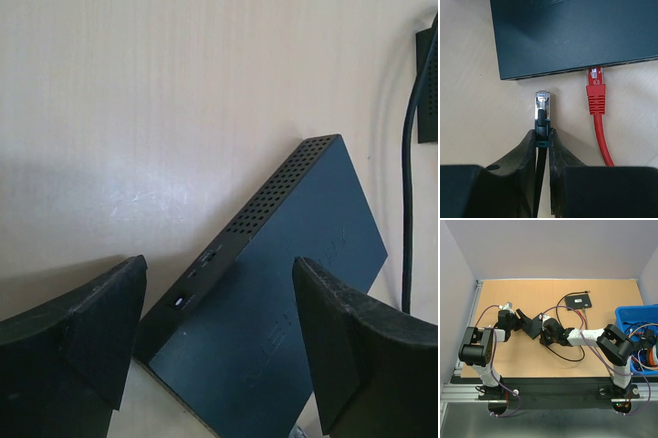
range to the flat black network switch seen at <304, 237> (m) = 0.186
larger camera distance point <266, 294> or point <373, 296> = point <373, 296>
camera depth of point <11, 13> (m) = 0.124
point <115, 302>/point <360, 385> farther from lens = point <115, 302>
farthest of point <172, 24> and point <425, 236> = point <425, 236>
the flat black network switch seen at <304, 237> / point <11, 13> distance (m) = 0.153
point <115, 302> / point <425, 236> distance (m) = 0.330
distance between point <373, 296> and point <172, 24> (m) = 0.243
